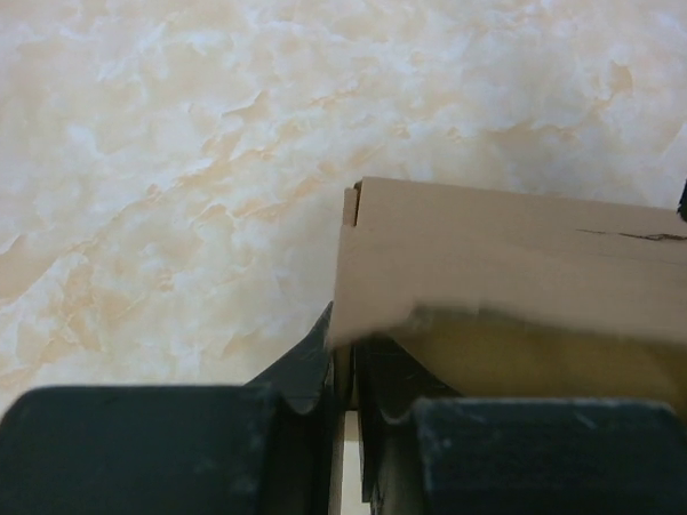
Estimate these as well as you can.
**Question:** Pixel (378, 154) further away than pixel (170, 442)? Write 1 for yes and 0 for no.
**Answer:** 1

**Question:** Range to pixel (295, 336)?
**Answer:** 22 centimeters

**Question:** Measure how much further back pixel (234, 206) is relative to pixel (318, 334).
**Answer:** 13 centimeters

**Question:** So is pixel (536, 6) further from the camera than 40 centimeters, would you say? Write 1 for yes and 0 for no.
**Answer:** 0

